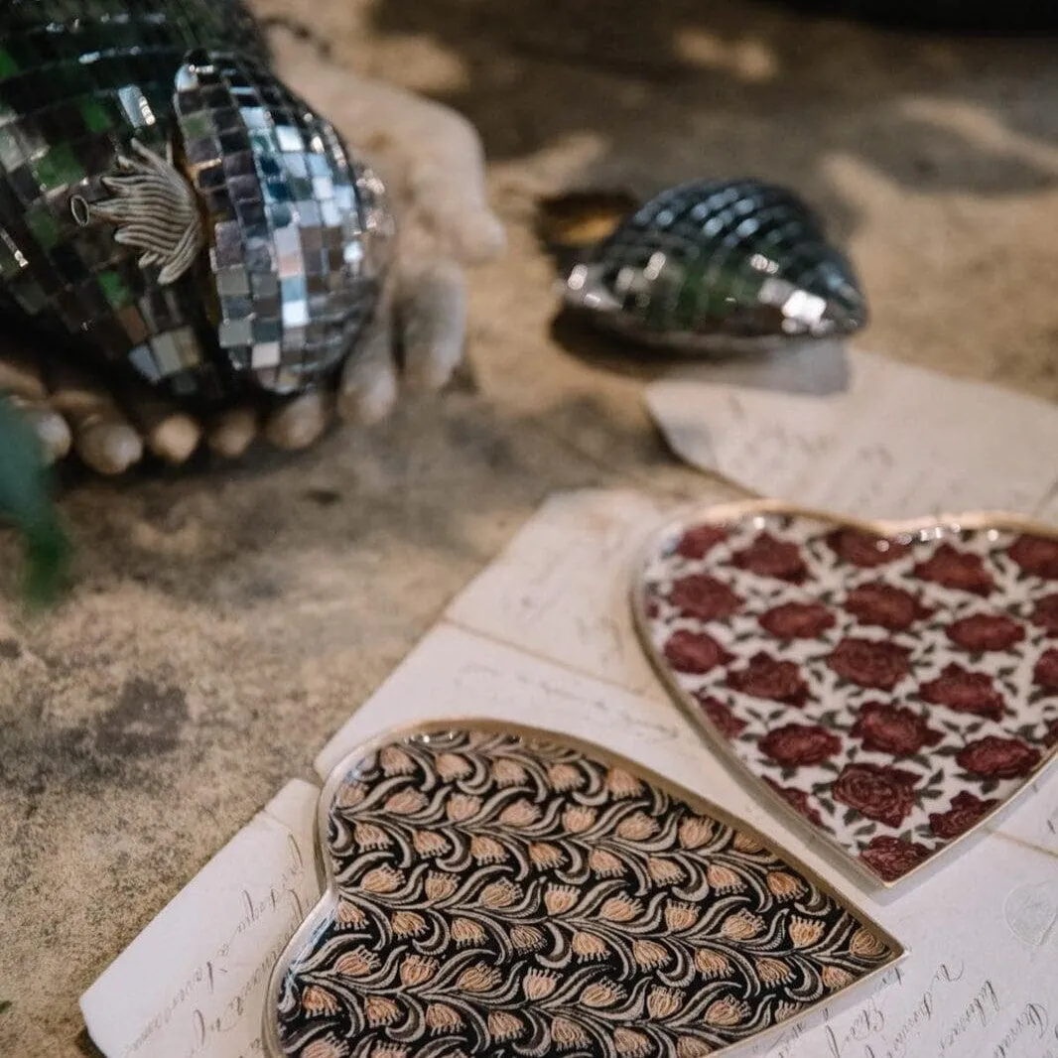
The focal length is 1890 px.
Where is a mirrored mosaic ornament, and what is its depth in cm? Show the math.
Position in the image: (718, 273)
Edge pixels: (565, 271), (855, 275)
Apparent size = √((855 - 565)² + (275 - 271)²) = 290 px
Physical size ≈ 9.0 cm
Distance from the camera = focal length · physical size / apparent size = 1890 · 9.0 / 290 = 58.7 cm
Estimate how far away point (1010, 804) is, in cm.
45.7
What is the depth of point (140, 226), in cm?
45.8
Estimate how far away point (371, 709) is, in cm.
48.2
